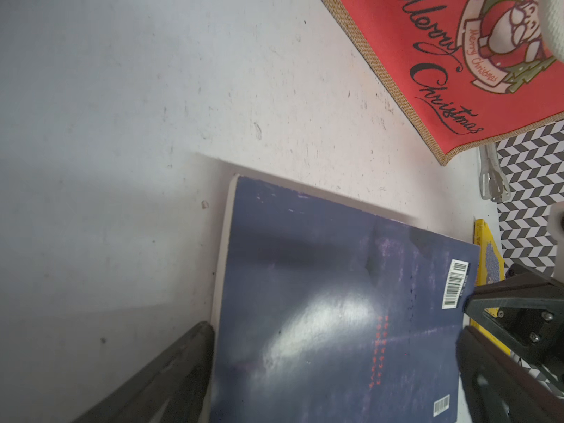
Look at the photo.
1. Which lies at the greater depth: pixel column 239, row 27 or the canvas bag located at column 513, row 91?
the canvas bag located at column 513, row 91
